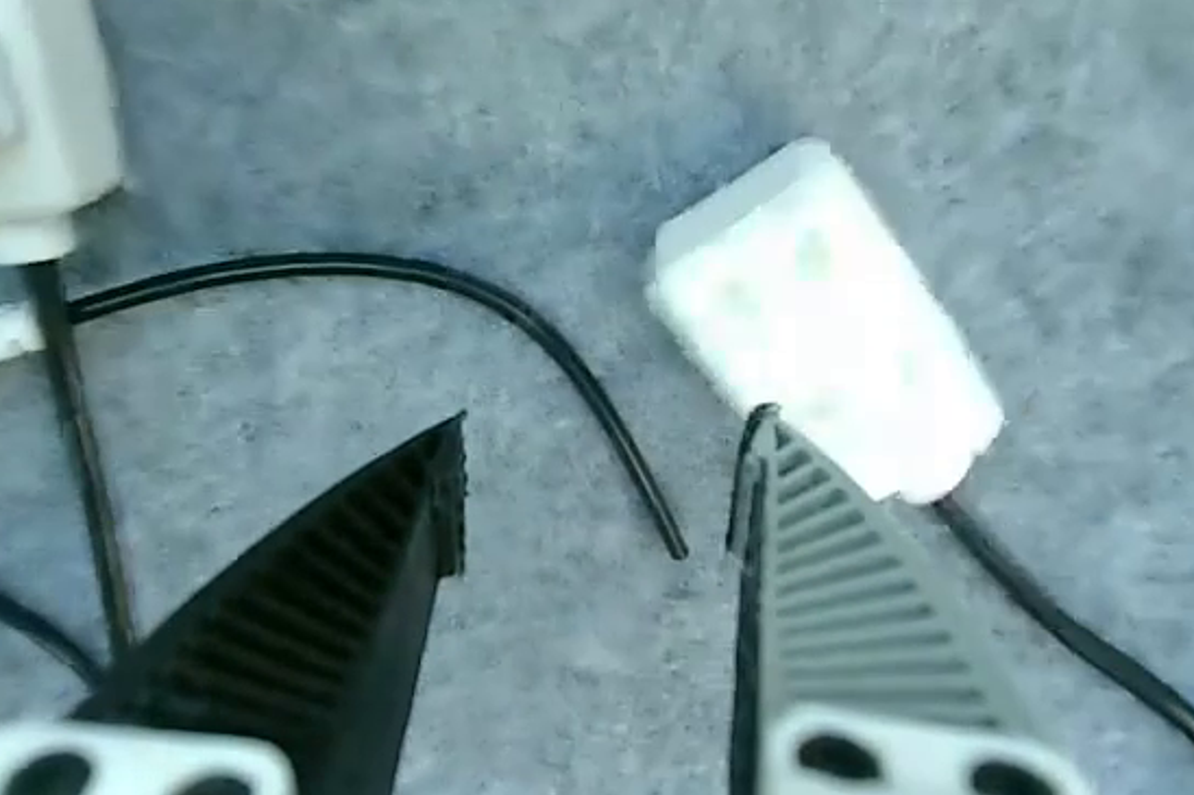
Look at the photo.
**Let's figure out how wide the white socket block at pixel (822, 319) is. Report lengths in millimeters. Tell me briefly.**
About 31 mm.

**Tell me the distance from the viewpoint to the white socket block at pixel (822, 319). Report lengths in millimeters. Tell me briefly.**
Approximately 134 mm.

**What's the span of the white socket block at pixel (822, 319) along its longest direction, in millimeters? Tell me briefly.**
Best guess, 56 mm.

